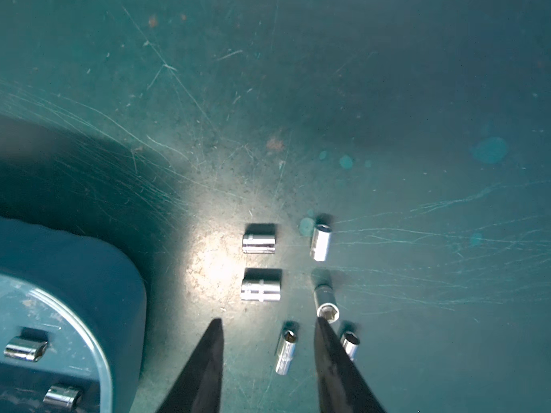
Relative to the camera, the point at (x=428, y=319) sits at a depth of 8 in.
The distance between the lens and the point at (x=427, y=222) is 7 in.
Given the point at (x=272, y=411) and the point at (x=221, y=205), the farther one from the lens is the point at (x=272, y=411).
The distance from the camera to the point at (x=243, y=153) is 6 in.
